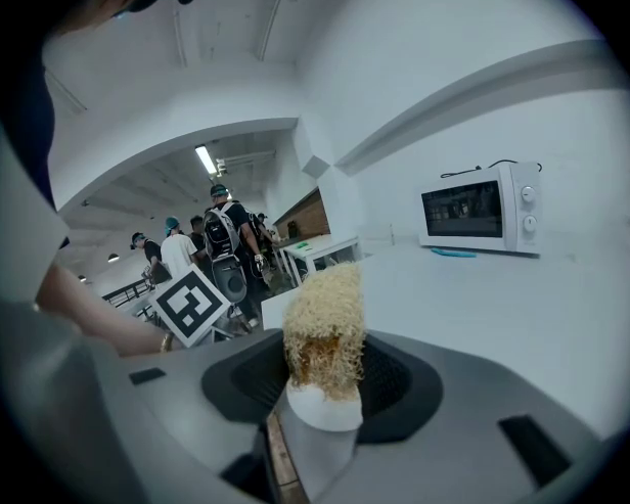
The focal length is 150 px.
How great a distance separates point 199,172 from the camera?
11.719ft

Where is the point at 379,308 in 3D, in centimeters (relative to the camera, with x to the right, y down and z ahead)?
(13.7, 12.0, 30.1)

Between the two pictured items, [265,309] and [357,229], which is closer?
[265,309]

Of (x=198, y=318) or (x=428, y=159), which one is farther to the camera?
(x=428, y=159)

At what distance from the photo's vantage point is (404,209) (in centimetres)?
104.6

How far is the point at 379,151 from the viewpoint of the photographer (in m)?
1.050

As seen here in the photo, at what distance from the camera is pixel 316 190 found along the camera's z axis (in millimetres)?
2201

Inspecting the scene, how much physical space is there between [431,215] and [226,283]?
1.600 m

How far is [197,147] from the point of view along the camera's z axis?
202.5 centimetres

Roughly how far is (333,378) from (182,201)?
676.9cm

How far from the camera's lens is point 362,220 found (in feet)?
5.074

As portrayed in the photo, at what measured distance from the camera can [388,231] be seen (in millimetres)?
910

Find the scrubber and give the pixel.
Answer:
(326, 323)

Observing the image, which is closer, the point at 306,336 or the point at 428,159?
the point at 306,336

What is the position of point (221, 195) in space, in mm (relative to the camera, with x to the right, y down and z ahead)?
(-974, -585, 1420)

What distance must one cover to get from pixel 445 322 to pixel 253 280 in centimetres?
157.0

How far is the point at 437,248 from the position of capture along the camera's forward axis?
0.479m

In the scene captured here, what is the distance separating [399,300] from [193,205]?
6593 mm
